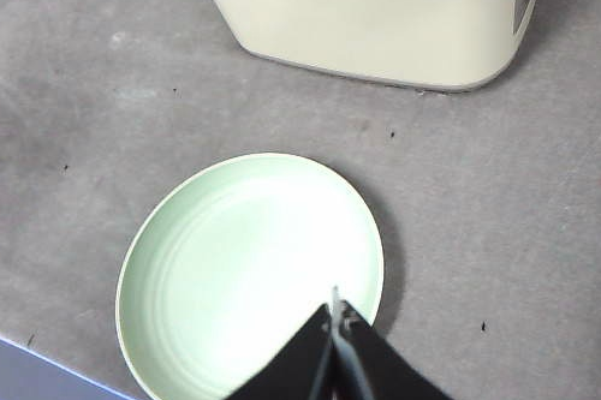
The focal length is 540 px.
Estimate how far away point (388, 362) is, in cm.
9.8
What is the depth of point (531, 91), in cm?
41.6
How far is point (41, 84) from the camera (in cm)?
55.2
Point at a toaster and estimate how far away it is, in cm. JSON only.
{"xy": [421, 6], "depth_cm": 34.3}
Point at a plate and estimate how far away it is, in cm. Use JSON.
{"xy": [248, 246], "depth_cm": 41.3}
